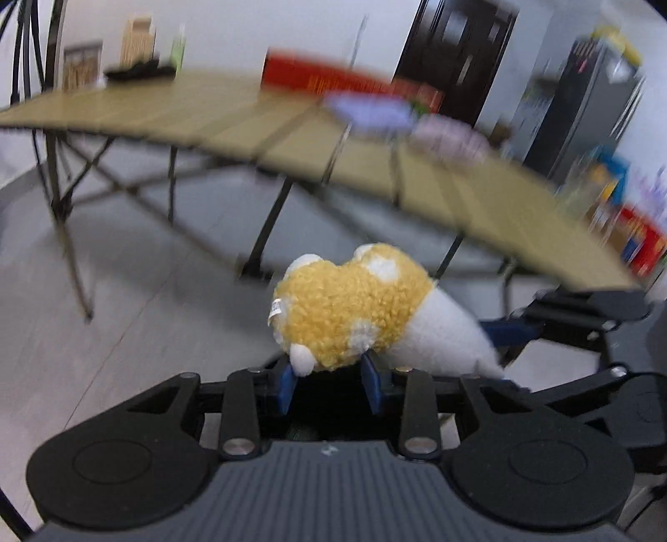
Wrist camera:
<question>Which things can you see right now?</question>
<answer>I can see a yellow and white plush toy, a black gripper, a slatted folding table, a long red box, folded purple and pink cloth-like items, a dark door and a grey fridge.</answer>
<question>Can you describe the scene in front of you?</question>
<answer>I'm looking across a room with a pale tiled floor and white walls, where a long tan slatted folding table stands with several items on it. A fluffy yellow and white soft toy is right in front of me, at the black gripper. Further back there's a dark door and a grey fridge.</answer>
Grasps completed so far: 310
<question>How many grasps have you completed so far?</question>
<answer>I've completed 310 grasps so far.</answer>
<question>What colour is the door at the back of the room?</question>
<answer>Dark brown</answer>
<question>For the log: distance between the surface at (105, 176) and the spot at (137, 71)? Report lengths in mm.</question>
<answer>241</answer>
